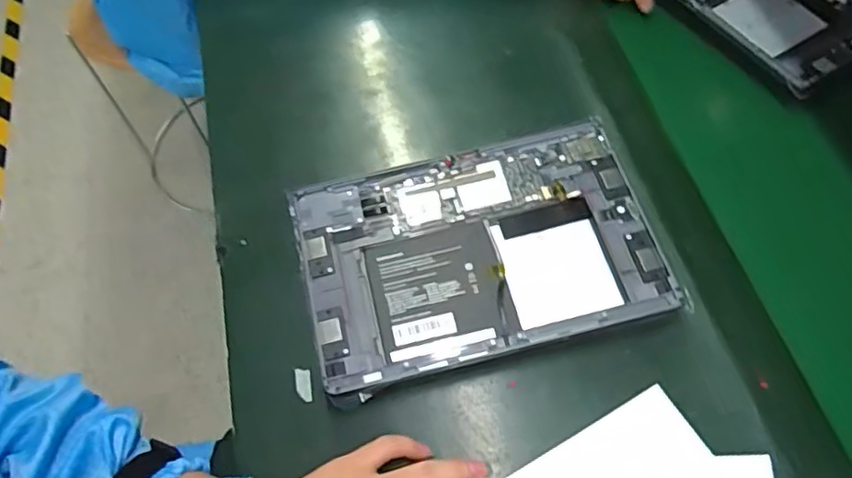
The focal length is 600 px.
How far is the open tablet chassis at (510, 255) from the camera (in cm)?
45.0
